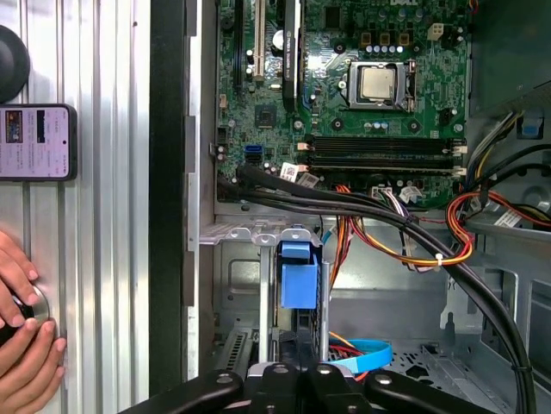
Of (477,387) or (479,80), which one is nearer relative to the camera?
(477,387)

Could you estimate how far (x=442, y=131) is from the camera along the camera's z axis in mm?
335

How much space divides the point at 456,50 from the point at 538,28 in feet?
0.29

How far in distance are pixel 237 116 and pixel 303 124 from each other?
6.7 cm

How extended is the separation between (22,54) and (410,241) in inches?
17.04

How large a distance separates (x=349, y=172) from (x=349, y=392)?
254 millimetres

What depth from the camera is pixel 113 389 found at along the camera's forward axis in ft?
1.23

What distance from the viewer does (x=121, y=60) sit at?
35.8 centimetres

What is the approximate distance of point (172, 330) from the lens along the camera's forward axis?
0.19 metres

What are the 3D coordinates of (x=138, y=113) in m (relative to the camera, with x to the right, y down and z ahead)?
(-0.146, -0.104, 0.360)

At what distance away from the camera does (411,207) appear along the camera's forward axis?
0.34 meters

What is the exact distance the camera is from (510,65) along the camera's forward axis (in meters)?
0.28

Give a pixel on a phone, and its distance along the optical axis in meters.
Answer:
(34,142), 0.353 meters

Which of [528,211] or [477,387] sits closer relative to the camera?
[477,387]

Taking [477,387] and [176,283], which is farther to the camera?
[477,387]

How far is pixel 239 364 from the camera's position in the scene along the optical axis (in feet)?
0.92

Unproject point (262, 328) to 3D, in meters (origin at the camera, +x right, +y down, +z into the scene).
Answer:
(-0.008, 0.072, 0.209)

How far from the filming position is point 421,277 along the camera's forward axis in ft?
1.18
